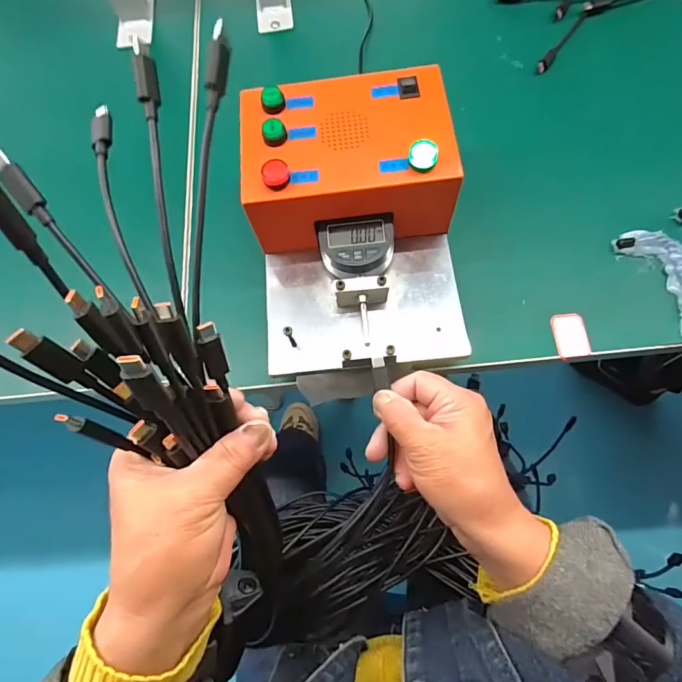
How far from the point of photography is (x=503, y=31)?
1.448ft

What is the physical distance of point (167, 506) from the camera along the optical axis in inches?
7.12

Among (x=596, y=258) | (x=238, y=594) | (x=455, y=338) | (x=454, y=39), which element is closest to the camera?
(x=238, y=594)

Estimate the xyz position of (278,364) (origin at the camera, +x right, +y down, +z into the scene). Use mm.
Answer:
(-47, 18, 311)

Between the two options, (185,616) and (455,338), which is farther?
(455,338)

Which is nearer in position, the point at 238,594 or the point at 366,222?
the point at 238,594

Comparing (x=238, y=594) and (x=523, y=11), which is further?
(x=523, y=11)

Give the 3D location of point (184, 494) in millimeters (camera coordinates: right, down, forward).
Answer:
(-68, 67, 181)

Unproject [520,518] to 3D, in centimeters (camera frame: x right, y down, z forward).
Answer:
(10.4, 10.3, 24.1)

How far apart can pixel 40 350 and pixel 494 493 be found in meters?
0.232

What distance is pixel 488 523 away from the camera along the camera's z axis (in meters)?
0.234

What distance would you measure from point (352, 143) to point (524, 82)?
0.252m

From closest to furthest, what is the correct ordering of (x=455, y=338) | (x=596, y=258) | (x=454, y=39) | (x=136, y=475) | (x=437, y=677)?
(x=136, y=475), (x=437, y=677), (x=455, y=338), (x=596, y=258), (x=454, y=39)

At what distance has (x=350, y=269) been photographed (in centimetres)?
31.4

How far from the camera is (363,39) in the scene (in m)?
0.449

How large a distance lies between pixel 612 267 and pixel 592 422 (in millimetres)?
990

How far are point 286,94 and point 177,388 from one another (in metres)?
0.239

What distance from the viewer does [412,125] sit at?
0.293m

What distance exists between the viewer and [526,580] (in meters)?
0.231

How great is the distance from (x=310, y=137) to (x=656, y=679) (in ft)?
1.260

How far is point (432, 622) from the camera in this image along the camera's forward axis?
0.902 feet

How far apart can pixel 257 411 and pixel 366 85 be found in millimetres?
252

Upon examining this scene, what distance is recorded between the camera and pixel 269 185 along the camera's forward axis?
0.280m
